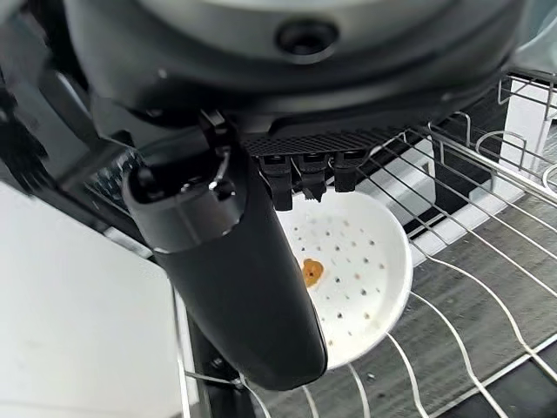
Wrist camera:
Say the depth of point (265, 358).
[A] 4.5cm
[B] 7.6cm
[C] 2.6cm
[B] 7.6cm
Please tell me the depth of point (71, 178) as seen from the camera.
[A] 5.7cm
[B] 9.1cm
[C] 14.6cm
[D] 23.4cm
[D] 23.4cm
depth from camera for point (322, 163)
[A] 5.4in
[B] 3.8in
[A] 5.4in
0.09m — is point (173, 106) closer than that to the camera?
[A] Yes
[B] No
[A] Yes
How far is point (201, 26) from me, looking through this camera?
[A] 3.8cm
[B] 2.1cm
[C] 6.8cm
[A] 3.8cm
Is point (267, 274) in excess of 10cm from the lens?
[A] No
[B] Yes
[A] No
